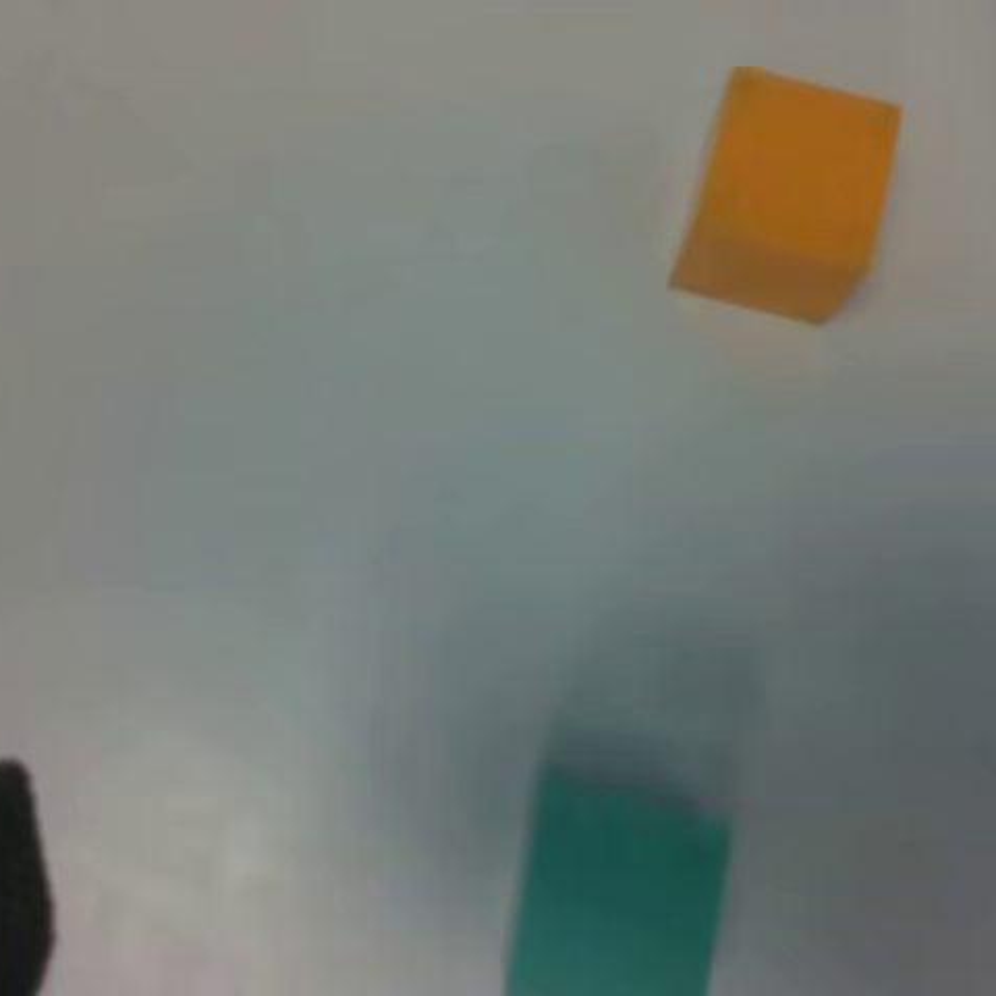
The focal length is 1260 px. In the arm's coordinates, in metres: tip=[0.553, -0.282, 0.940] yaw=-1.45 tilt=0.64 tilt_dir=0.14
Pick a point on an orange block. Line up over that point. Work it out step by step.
Orange block: at (791, 191)
Where the gripper would land: (494, 811)
Offset right in the picture ≈ 0.065 m
Offset up in the picture ≈ 0.135 m
Picture right, in the arm's axes = (cos(yaw), sin(yaw)) = (cos(-1.45), sin(-1.45)) = (0.121, -0.993)
Picture up, in the arm's axes = (-sin(yaw), cos(yaw)) = (0.993, 0.121)
Move = offset right × picture right + offset up × picture up = 0.065 × (0.121, -0.993) + 0.135 × (0.993, 0.121) = (0.142, -0.048) m
Target = tip + move = (0.553, -0.282) + (0.142, -0.048) = (0.695, -0.330) m
Distance to move = √(0.142² + (-0.048)²) = 0.150 m
Lined up already (within 0.02 m)? 0.150 ≥ 0.02, so no
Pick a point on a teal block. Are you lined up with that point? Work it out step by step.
Teal block: at (625, 882)
Where the gripper would land: (494, 811)
Offset right in the picture ≈ 0.026 m
Offset up in the picture ≈ -0.013 m
Picture right, in the arm's axes = (cos(yaw), sin(yaw)) = (cos(-1.45), sin(-1.45)) = (0.121, -0.993)
Picture up, in the arm's axes = (-sin(yaw), cos(yaw)) = (0.993, 0.121)
Move = offset right × picture right + offset up × picture up = 0.026 × (0.121, -0.993) + (-0.013) × (0.993, 0.121) = (-0.010, -0.027) m
Target = tip + move = (0.553, -0.282) + (-0.010, -0.027) = (0.543, -0.309) m
Distance to move = √((-0.010)² + (-0.027)²) = 0.029 m
Lined up (within 0.02 m)? 0.029 ≥ 0.02, so no
